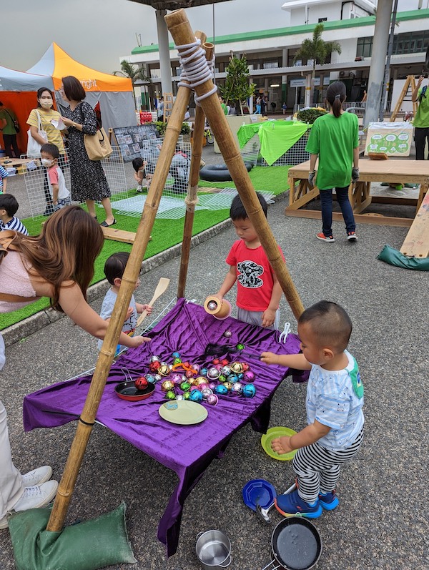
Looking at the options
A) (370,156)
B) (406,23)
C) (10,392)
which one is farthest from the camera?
(406,23)

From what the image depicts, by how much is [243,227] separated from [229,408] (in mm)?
1120

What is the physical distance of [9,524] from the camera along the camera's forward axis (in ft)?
5.81

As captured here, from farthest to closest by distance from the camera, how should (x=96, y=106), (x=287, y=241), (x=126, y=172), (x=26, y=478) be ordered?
(x=96, y=106)
(x=126, y=172)
(x=287, y=241)
(x=26, y=478)

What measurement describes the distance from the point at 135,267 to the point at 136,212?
17.9 ft

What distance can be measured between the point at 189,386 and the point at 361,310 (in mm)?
2208

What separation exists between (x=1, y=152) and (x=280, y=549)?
47.7 ft

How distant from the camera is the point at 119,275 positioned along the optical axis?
8.41ft

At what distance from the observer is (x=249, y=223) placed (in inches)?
97.2

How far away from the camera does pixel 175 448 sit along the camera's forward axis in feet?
5.82

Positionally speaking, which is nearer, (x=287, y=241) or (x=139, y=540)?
(x=139, y=540)

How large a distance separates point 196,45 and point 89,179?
4375 millimetres

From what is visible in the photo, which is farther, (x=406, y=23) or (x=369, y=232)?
(x=406, y=23)

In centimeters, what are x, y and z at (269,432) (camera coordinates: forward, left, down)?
(238, -34, 91)

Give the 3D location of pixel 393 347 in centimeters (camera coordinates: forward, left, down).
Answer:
(321, -150, 53)

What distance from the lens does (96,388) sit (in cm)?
163

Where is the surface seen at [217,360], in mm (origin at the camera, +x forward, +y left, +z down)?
(2596, -22, 513)

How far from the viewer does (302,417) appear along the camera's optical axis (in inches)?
99.6

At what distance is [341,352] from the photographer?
1.54m

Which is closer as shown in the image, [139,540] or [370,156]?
[139,540]

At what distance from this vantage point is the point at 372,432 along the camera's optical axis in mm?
2393

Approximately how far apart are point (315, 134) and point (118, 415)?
4.47m

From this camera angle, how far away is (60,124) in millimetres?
7105
